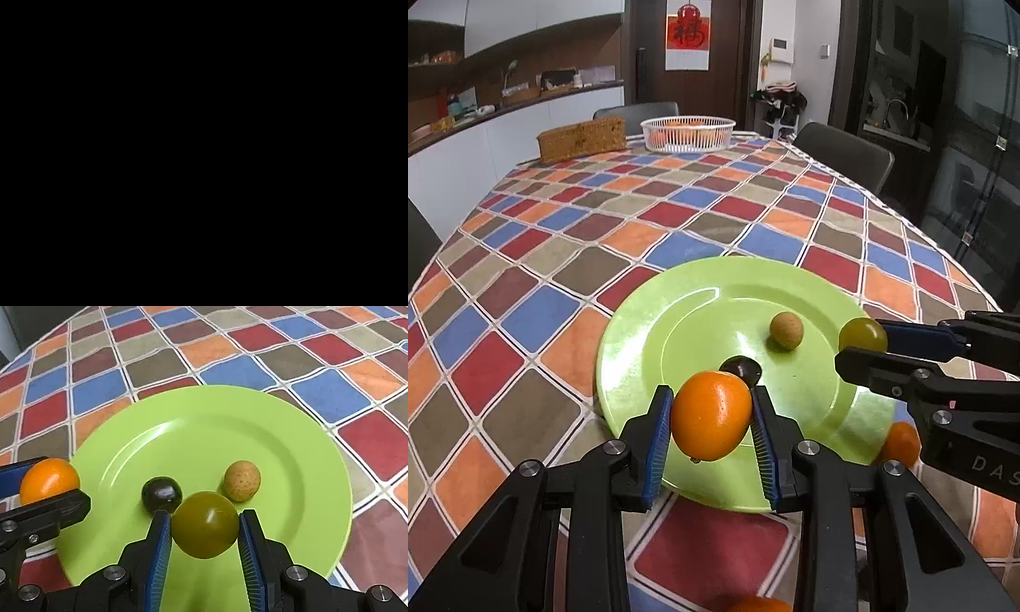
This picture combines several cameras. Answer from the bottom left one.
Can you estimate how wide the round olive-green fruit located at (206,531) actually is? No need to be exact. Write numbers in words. One inch.
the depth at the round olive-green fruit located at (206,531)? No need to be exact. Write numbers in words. Four inches.
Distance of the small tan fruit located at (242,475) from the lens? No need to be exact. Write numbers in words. Eight inches.
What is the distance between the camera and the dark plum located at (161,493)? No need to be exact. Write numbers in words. Eight inches.
